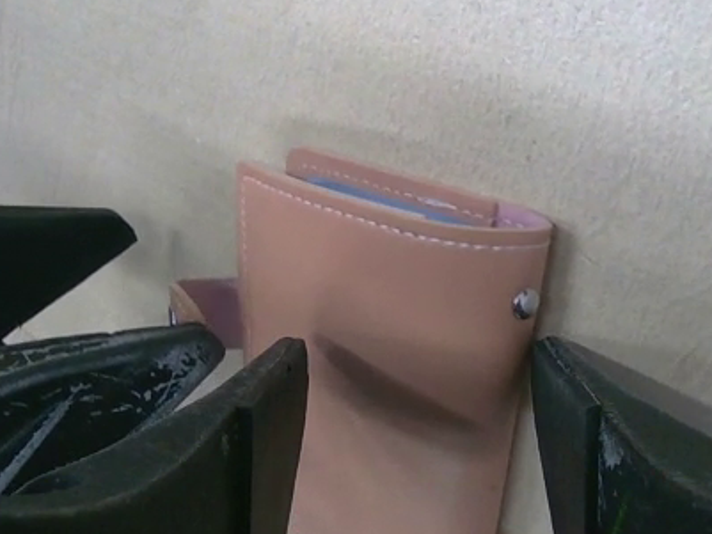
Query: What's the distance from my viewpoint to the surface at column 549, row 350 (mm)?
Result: 134
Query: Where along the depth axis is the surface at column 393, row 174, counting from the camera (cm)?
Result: 16.0
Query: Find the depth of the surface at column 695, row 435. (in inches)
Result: 3.5
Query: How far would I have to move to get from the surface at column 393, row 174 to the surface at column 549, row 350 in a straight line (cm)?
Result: 5.4
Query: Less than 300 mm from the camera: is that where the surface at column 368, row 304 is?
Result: Yes
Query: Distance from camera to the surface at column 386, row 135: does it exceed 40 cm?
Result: No
